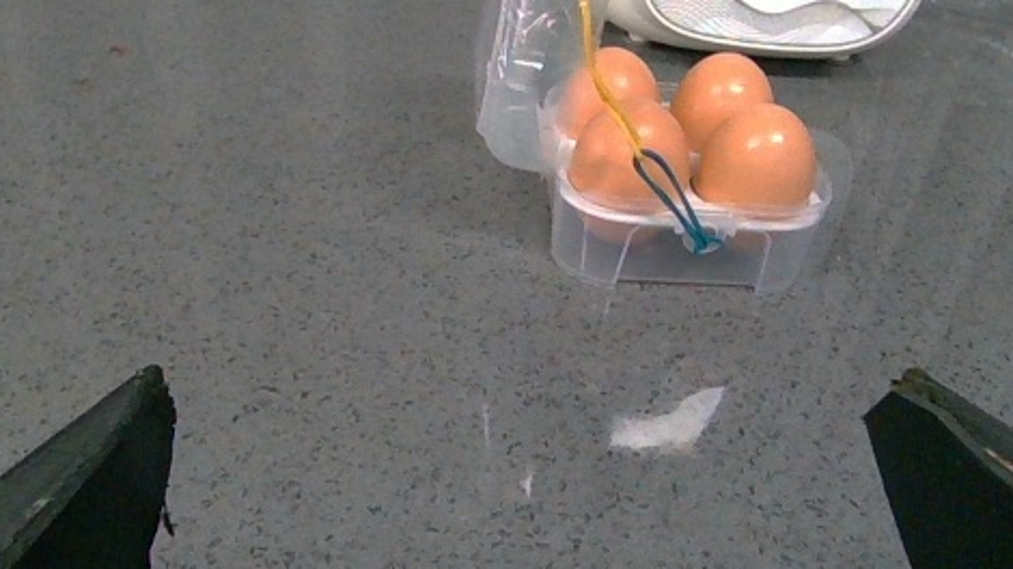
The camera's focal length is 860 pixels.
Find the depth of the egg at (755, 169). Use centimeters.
30.0
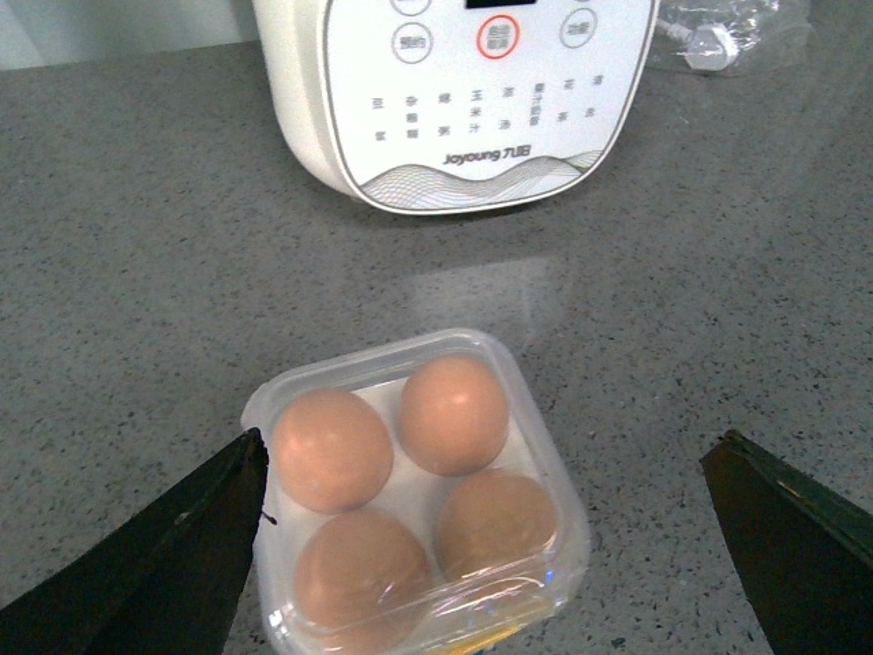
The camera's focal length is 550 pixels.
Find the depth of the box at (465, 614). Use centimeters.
16.3
